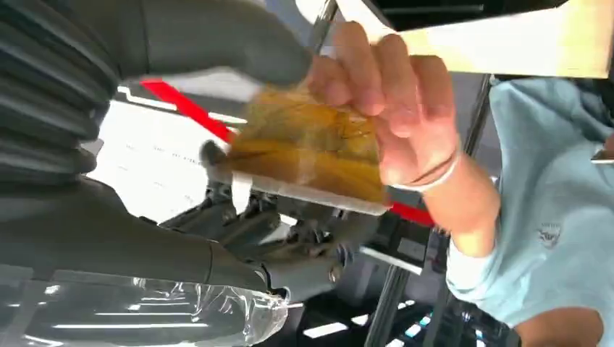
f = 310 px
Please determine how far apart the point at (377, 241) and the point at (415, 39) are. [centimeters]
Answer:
I get 58.6 cm.
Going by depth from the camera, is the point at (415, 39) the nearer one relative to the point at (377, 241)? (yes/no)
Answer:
Yes
